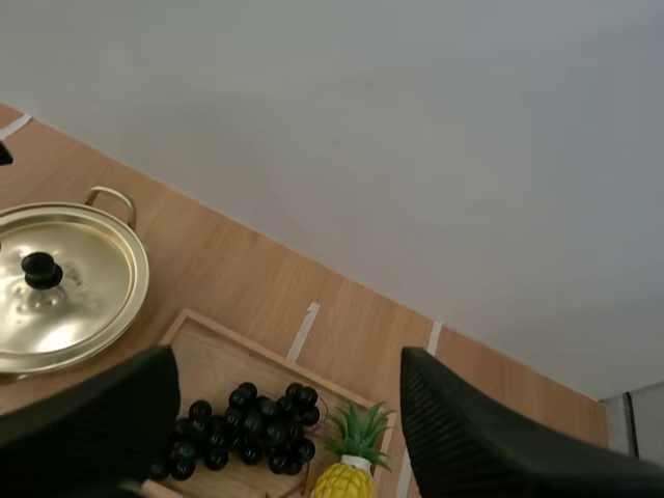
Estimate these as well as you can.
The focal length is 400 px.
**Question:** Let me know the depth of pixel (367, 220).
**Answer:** Around 17.8 in.

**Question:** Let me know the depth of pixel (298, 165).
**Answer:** Around 16.8 in.

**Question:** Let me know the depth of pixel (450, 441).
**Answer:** Around 3.1 in.

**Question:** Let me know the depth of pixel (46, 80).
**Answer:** Around 18.3 in.

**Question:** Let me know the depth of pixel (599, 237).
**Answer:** Around 14.3 in.

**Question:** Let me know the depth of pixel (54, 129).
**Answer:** Around 20.8 in.

